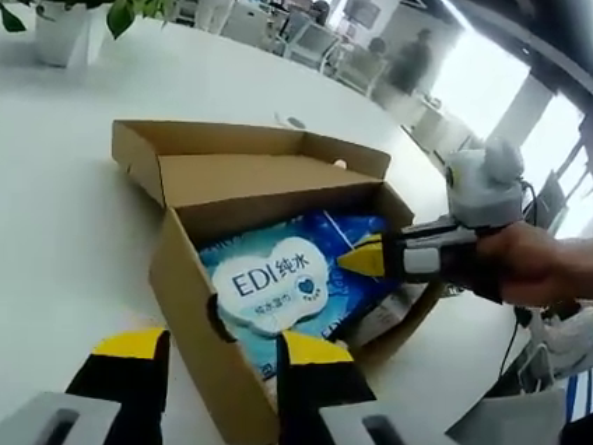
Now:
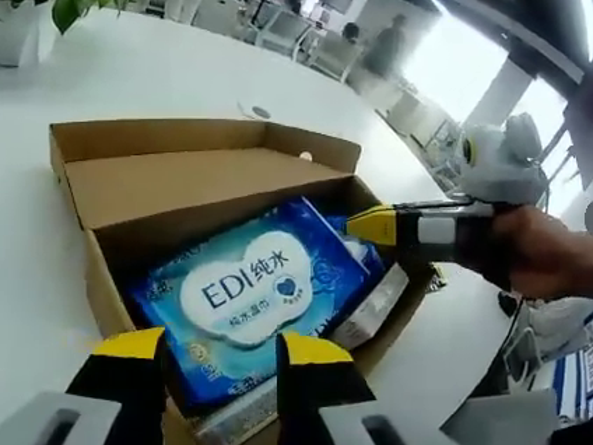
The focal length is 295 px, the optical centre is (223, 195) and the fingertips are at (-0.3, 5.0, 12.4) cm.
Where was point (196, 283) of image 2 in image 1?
[227, 272]
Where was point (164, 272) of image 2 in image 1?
[202, 258]
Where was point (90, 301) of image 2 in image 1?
[151, 283]
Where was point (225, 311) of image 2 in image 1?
[252, 300]
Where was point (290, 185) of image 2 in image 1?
[328, 186]
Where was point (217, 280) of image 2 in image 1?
[246, 272]
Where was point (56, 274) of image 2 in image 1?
[117, 258]
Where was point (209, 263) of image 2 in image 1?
[239, 256]
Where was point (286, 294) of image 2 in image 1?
[306, 292]
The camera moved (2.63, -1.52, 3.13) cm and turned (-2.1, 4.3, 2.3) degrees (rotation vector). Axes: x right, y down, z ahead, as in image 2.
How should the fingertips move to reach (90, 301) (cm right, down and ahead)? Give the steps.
Same point in image 1: (151, 283)
Lens distortion: too large to triangulate
Depth ≈ 19.5 cm
Right of the camera ≈ -10.0 cm
Down from the camera ≈ 7.9 cm
Offset = (right, down, depth) − fingertips = (-10.0, 7.9, 19.5) − (-0.3, 5.0, 12.4) = (-9.7, 2.9, 7.1) cm
Between the fingers? no
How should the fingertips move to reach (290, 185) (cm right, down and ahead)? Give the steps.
Same point in image 1: (328, 186)
Lens distortion: too large to triangulate
Depth ≈ 25.5 cm
Right of the camera = (x − centre x) × depth / focal length = (290 − 223) × 25.5 / 295 = 5.8 cm
Down from the camera = (y − centre y) × depth / focal length = (185 − 195) × 25.5 / 295 = -0.9 cm
Offset = (right, down, depth) − fingertips = (5.8, -0.9, 25.5) − (-0.3, 5.0, 12.4) = (6.1, -5.9, 13.1) cm
Between the fingers? no
